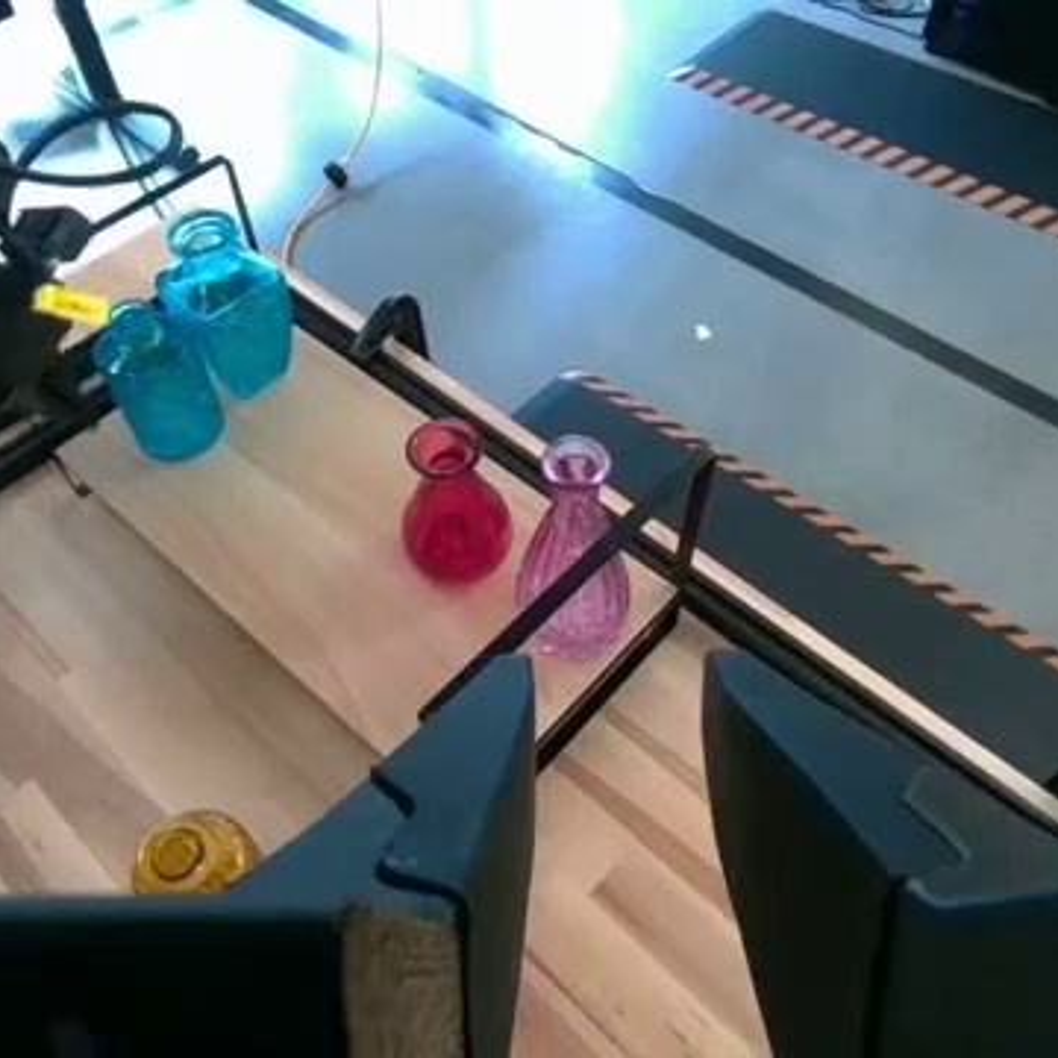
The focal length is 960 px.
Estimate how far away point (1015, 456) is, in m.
1.821
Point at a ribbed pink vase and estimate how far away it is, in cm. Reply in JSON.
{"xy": [580, 633], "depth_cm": 55.4}
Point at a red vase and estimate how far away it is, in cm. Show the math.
Location: (456, 518)
Edges: (409, 501), (504, 501)
Span in the image = 504 - 409 = 95 px
Physical span: about 5.6 cm
Depth = focal length * physical span / span in the image = 960 * 5.6 / 95 = 56.6 cm
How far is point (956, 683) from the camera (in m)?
1.522
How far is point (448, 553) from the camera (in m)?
0.576
